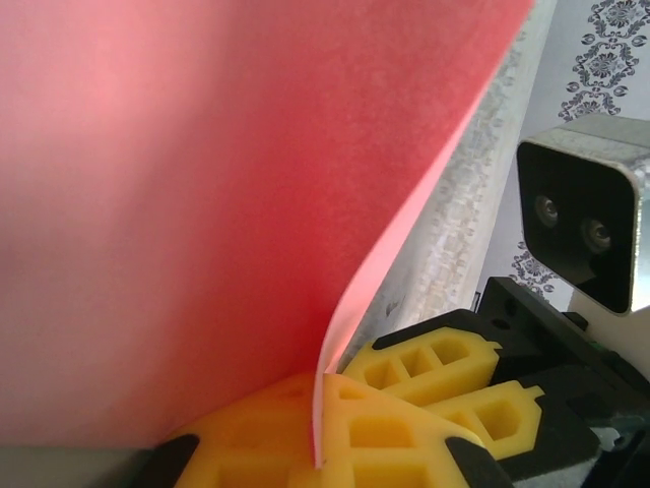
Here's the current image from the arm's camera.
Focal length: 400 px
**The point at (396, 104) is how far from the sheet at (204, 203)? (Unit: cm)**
3.7 centimeters

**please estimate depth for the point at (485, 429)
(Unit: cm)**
9.0 centimeters

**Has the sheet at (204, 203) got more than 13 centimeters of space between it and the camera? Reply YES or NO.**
NO

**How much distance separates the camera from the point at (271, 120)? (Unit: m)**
0.064 meters

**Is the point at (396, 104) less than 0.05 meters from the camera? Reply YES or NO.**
NO

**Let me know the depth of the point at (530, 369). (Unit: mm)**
105 millimeters

